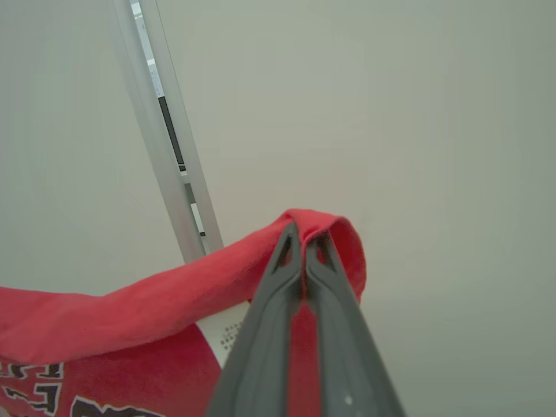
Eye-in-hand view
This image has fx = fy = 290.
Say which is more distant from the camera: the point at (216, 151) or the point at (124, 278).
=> the point at (124, 278)
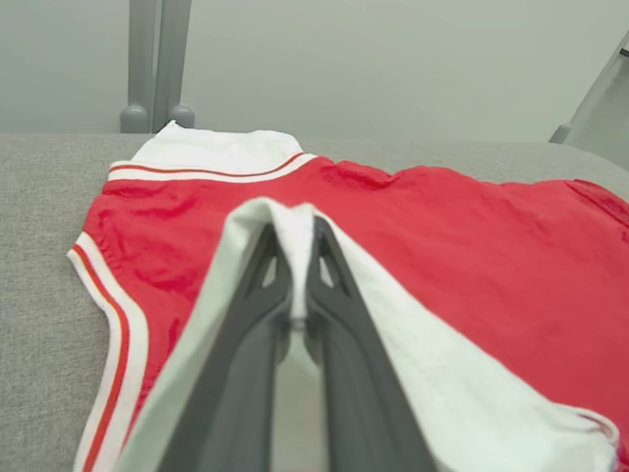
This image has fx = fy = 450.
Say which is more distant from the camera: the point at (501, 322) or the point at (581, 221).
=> the point at (581, 221)
